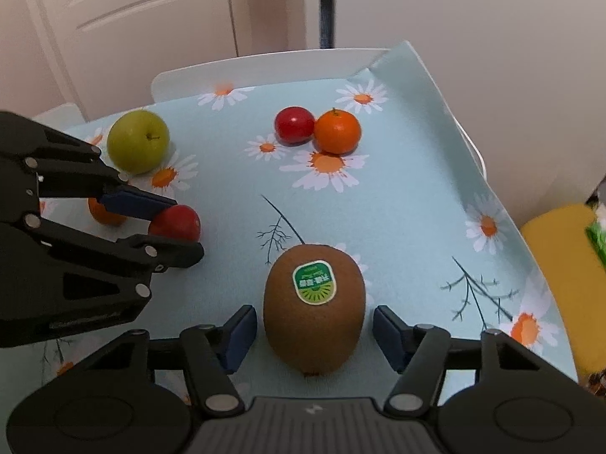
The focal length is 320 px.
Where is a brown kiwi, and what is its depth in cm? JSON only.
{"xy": [315, 305], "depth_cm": 11.8}
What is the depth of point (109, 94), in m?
1.042
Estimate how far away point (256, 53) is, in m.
1.047
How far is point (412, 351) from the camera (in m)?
0.096
